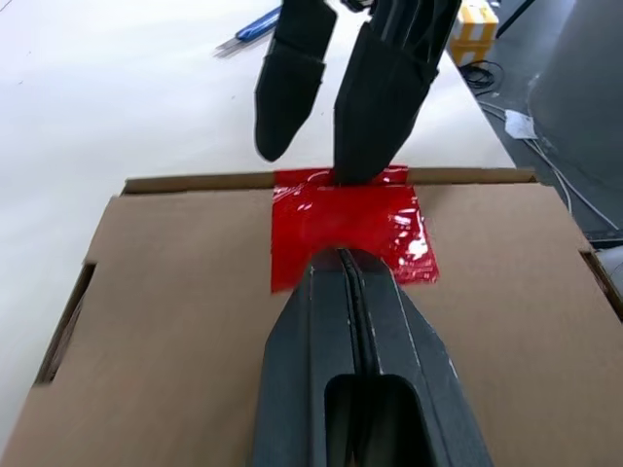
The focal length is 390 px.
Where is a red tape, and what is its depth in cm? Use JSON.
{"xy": [375, 218], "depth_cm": 11.7}
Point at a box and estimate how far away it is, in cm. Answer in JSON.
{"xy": [148, 379], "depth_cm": 8.7}
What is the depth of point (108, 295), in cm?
10.1
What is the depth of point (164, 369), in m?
0.089
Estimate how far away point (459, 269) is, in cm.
10.7
